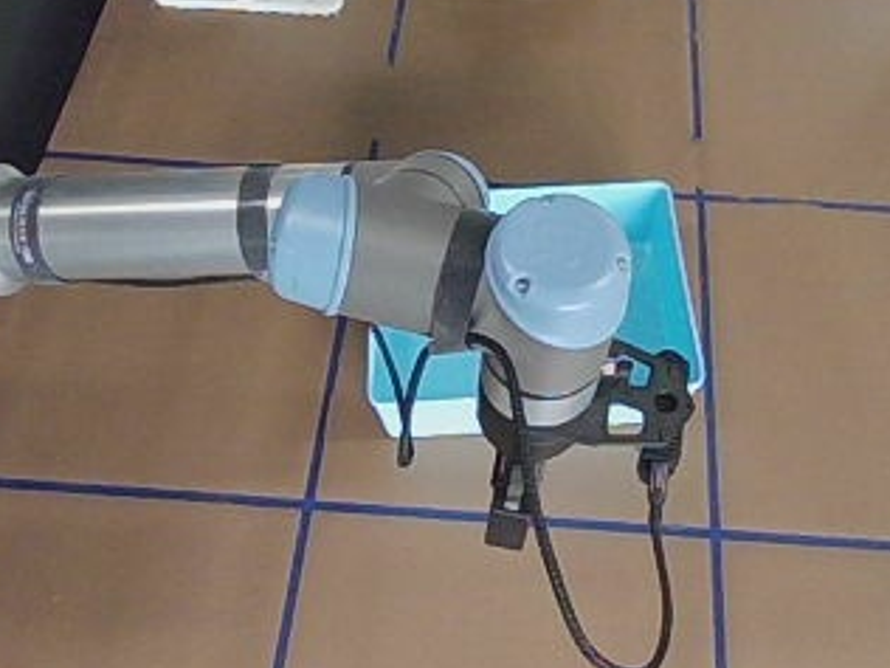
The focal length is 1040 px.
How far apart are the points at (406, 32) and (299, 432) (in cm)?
57.9
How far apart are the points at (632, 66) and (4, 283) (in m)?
0.842
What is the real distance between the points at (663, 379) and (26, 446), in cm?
72.1
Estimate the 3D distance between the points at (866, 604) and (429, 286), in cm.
65.4
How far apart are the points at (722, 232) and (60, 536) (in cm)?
77.0
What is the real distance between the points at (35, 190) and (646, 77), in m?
0.826
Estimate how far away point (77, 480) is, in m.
1.037
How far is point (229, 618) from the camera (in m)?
0.961
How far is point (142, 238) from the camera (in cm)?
70.1
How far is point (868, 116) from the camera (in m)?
1.312
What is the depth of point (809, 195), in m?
1.238
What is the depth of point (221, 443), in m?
1.059
